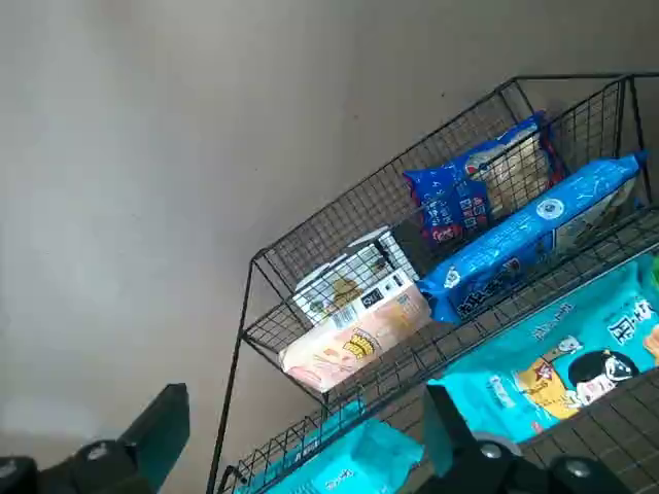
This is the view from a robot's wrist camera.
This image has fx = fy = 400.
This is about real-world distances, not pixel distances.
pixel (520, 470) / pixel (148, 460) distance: 4 inches
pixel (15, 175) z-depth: 23 inches
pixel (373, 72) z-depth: 21 inches
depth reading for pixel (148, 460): 4 inches
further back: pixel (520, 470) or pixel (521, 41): Pixel (521, 41)
